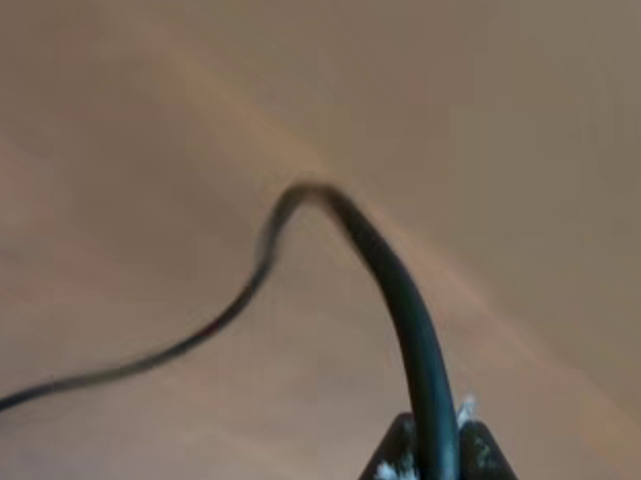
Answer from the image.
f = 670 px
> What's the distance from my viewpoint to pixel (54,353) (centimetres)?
The camera is 43.6 centimetres from pixel (54,353).
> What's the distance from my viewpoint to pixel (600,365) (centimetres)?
The camera is 62.9 centimetres from pixel (600,365).
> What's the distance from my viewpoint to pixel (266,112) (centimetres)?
The camera is 63.1 centimetres from pixel (266,112).
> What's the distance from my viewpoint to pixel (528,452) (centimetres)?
The camera is 54.5 centimetres from pixel (528,452).
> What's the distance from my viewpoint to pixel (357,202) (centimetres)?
The camera is 62.0 centimetres from pixel (357,202).
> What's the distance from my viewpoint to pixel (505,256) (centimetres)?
The camera is 61.2 centimetres from pixel (505,256).
